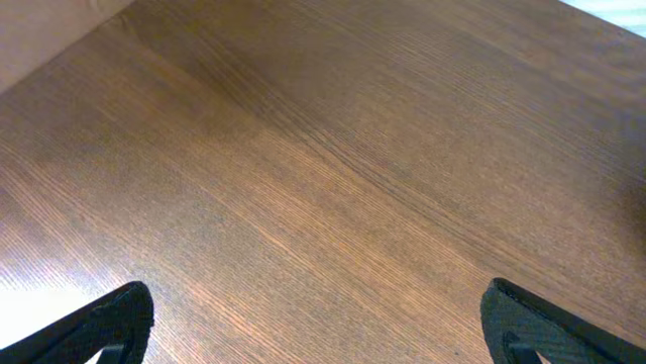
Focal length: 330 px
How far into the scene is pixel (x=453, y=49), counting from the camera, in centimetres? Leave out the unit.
42.6

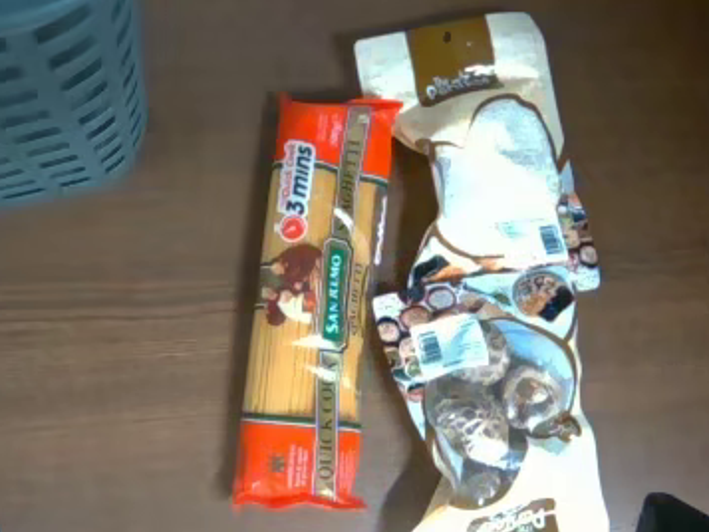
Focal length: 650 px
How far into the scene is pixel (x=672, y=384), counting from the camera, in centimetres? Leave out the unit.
51.8

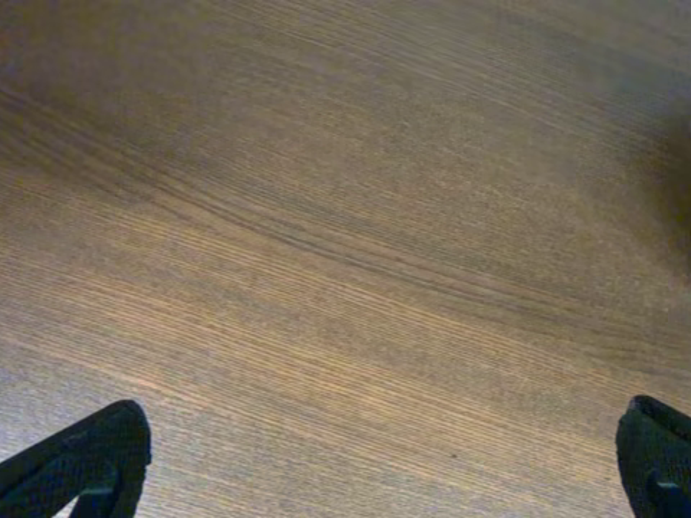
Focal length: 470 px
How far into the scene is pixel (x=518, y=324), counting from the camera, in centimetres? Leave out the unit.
30.0

